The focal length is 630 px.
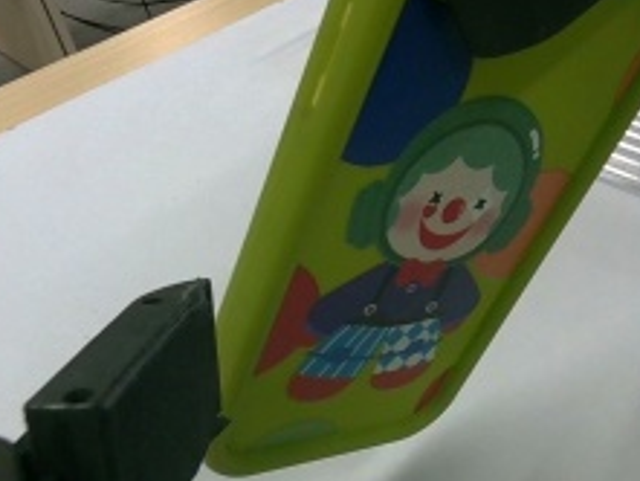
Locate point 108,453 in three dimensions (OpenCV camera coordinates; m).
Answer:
(-0.020, 0.021, 0.063)

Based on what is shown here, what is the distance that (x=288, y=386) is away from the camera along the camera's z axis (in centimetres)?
12.4

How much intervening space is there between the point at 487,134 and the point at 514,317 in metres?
0.148

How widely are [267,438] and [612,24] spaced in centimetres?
10.4

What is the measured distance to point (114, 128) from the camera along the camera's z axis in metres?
0.363

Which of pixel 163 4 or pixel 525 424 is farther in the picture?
pixel 163 4

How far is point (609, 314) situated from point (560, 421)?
0.175ft

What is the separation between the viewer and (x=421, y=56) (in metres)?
0.088

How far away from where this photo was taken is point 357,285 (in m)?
0.113

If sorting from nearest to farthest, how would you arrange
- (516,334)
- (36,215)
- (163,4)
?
(516,334) < (36,215) < (163,4)

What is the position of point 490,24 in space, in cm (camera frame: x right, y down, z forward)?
(2.5, -3.1, 9.0)

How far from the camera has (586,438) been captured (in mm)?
196

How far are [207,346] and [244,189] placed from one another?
0.227 meters

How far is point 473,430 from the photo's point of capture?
20.4 cm

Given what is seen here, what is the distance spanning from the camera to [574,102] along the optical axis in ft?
0.352

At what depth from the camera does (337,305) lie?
11.4cm

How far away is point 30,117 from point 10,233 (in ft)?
0.456

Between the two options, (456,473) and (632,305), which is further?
(632,305)

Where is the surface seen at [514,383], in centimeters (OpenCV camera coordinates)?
(6.9, 5.1, 21.4)

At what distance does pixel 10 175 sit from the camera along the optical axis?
1.122ft

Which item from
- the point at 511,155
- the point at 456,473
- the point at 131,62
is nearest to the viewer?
the point at 511,155

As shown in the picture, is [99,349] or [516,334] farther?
[516,334]
